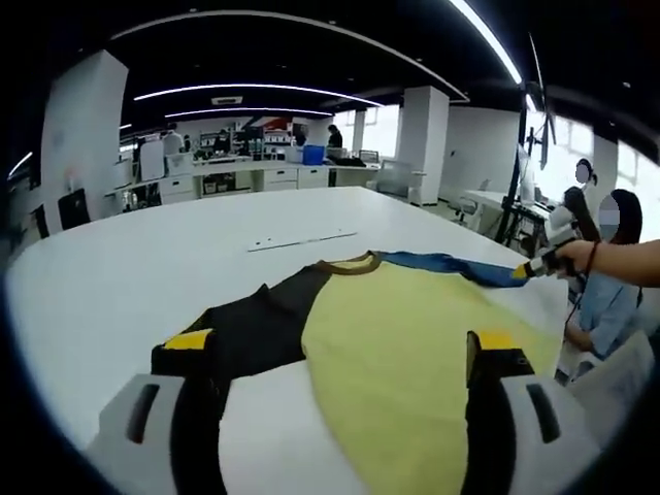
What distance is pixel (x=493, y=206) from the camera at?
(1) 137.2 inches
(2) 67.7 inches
(2) 67.7 inches
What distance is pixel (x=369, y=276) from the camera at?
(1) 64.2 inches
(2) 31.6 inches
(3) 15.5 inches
(3) 15.5 inches
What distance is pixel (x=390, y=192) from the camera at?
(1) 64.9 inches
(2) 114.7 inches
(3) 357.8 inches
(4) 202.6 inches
(2) 114.7 inches
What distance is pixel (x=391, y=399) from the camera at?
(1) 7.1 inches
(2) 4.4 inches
(1) 7.1 inches
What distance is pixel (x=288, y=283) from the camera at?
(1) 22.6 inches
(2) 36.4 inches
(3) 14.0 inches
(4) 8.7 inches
(3) 14.0 inches
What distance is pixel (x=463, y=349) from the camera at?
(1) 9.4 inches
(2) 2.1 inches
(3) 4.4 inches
(1) 9.4 inches
